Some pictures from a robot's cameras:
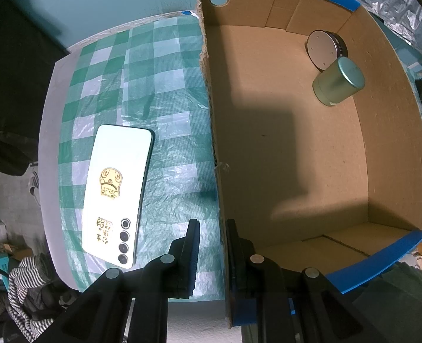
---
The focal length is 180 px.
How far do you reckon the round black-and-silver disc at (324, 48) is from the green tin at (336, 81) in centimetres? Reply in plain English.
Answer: approx 6.3 cm
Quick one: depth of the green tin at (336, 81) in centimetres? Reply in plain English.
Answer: Approximately 14.7 cm.
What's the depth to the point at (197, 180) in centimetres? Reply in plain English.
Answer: I'd say 18.5 cm.
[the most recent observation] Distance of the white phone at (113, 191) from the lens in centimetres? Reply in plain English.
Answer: Roughly 17.8 cm.
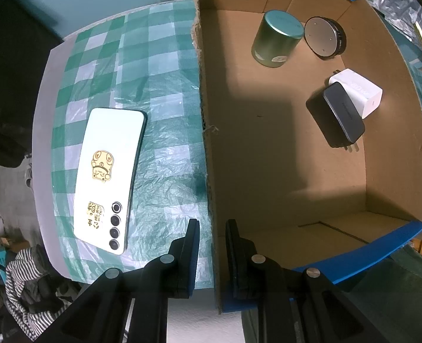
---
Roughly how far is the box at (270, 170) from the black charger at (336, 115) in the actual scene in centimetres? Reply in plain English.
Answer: Around 9.7 cm.
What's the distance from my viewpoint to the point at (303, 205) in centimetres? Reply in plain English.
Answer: The depth is 18.7 cm.
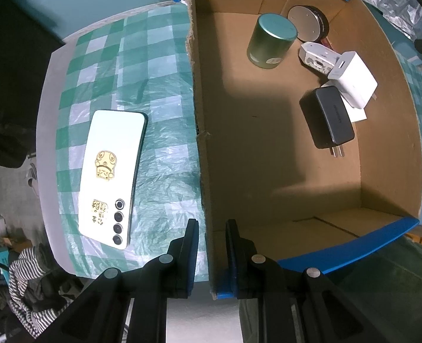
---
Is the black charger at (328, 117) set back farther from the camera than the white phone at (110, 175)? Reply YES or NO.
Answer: NO
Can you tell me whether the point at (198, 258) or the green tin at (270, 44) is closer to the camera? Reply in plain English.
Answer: The green tin at (270, 44), I think.
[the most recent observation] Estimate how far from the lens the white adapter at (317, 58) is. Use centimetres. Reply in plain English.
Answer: The depth is 16.2 cm.
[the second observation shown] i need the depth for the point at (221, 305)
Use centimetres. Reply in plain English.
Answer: 7.2 cm.
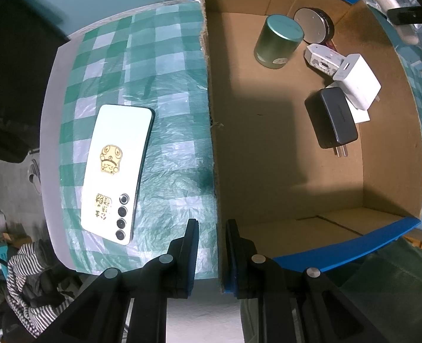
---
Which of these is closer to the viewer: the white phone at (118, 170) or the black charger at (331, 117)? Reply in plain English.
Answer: The black charger is nearer the lens.
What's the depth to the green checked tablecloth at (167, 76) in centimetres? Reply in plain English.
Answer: About 19.7 cm.
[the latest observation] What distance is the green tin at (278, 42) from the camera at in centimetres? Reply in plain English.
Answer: Roughly 14.2 cm from the viewpoint.
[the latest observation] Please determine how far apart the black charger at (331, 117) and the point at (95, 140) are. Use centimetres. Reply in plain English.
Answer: ~27.6 cm
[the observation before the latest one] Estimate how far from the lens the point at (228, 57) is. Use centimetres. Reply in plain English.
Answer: Roughly 19.6 cm.
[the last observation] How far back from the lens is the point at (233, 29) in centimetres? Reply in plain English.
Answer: Looks like 19.7 cm.
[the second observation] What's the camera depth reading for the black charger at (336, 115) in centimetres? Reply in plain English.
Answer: 15.1 cm, roughly.
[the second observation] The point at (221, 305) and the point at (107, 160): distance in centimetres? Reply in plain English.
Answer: 17.7 cm or so.
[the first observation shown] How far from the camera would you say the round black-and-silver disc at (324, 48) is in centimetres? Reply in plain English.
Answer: About 16.1 cm.
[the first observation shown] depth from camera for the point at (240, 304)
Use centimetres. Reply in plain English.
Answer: The camera is 7.5 cm from the point at (240, 304).
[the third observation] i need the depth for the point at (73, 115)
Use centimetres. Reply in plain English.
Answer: Estimated at 19.1 cm.
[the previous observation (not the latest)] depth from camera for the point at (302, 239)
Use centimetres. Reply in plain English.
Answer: Somewhere near 14.0 cm.
